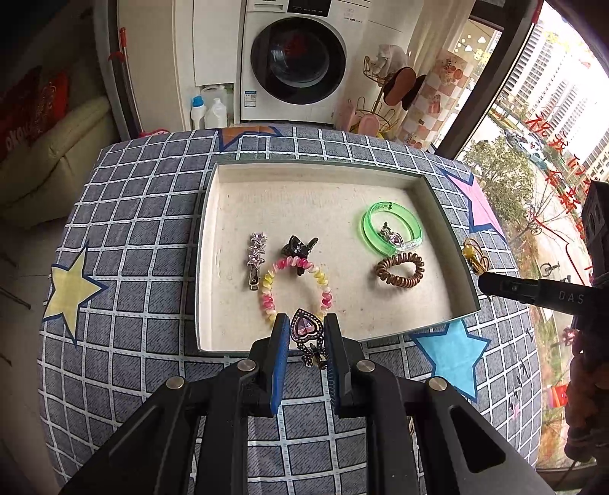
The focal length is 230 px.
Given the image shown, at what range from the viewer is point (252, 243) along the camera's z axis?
0.779 ft

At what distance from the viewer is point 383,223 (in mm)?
278

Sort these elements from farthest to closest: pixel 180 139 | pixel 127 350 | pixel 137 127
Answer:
1. pixel 137 127
2. pixel 180 139
3. pixel 127 350

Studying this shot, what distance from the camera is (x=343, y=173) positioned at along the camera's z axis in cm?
28.9

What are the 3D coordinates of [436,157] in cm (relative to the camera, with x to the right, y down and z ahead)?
(26.3, -21.0, 39.5)

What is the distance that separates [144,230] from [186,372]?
16.8 cm

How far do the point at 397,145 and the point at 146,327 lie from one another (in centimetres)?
47.2

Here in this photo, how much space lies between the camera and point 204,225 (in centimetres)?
21.2

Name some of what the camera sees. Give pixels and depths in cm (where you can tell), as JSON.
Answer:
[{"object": "purple heart hair clip", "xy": [306, 330], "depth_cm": 11.7}, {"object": "shallow tray", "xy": [204, 244], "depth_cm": 20.7}, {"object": "star clip", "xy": [256, 259], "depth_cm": 22.1}, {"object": "washing machine", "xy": [297, 65], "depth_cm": 85.1}, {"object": "brown coil tie", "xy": [400, 270]}, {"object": "pink-yellow bead bracelet", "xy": [295, 289]}]

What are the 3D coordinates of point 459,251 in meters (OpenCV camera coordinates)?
(0.188, -0.010, 0.246)

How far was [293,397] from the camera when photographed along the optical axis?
178 millimetres

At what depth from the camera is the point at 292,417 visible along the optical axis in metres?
0.169

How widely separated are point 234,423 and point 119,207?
1.040 ft

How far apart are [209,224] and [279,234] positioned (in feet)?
0.250

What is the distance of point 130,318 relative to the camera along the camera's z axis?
7.13 inches

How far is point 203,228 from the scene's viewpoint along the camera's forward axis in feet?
0.679

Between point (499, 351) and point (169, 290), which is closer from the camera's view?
point (169, 290)

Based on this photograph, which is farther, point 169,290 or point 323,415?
point 169,290
